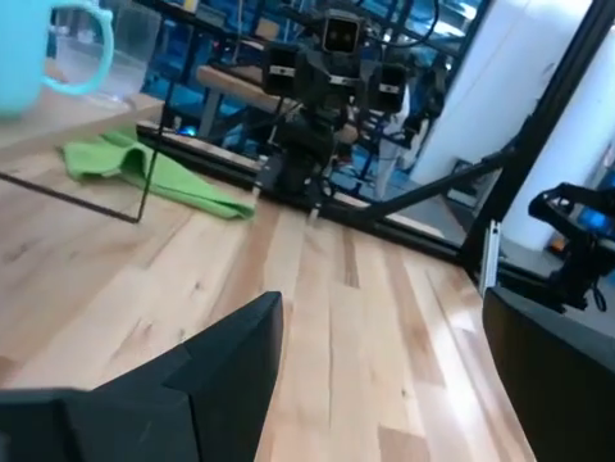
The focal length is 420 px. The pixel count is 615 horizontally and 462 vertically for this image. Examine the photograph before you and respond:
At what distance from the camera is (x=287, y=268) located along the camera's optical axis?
54.5cm

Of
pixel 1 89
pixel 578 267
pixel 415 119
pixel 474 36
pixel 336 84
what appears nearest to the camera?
pixel 1 89

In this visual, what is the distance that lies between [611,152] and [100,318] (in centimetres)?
555.1

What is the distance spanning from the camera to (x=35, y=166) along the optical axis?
555 mm

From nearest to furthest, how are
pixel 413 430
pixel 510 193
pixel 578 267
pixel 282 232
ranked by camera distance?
pixel 413 430 → pixel 282 232 → pixel 510 193 → pixel 578 267

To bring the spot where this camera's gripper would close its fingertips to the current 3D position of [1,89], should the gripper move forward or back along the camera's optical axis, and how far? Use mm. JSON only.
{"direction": "forward", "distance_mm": 141}

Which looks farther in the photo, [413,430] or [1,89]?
[413,430]

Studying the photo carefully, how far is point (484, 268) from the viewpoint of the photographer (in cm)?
72.9

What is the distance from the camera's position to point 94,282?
1.292 feet

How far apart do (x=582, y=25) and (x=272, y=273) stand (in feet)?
2.06

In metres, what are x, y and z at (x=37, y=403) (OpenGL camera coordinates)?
(-0.023, -0.015, -0.037)

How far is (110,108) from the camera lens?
36.8 cm

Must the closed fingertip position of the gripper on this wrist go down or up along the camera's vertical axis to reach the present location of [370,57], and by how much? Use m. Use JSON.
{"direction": "up", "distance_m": 0.254}

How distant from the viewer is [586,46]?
0.63 metres

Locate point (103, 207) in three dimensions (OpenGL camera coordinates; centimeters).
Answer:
(-24.5, 2.8, -52.1)

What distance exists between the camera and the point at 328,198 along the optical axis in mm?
777

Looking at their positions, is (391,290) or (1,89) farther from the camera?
(391,290)

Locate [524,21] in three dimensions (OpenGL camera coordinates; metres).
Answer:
(2.545, 2.460, -4.654)

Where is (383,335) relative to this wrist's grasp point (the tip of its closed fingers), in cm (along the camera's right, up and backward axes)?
(7.0, -10.2, -37.2)

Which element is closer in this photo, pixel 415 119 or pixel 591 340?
pixel 591 340

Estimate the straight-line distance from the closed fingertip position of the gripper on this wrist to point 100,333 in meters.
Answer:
0.30

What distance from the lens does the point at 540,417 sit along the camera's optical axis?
76 millimetres

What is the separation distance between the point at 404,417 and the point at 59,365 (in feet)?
0.92

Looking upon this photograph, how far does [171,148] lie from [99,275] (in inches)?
15.82

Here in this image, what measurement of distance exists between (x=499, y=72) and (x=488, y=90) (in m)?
0.23

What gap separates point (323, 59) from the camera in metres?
0.55

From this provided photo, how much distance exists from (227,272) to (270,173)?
34.6 cm
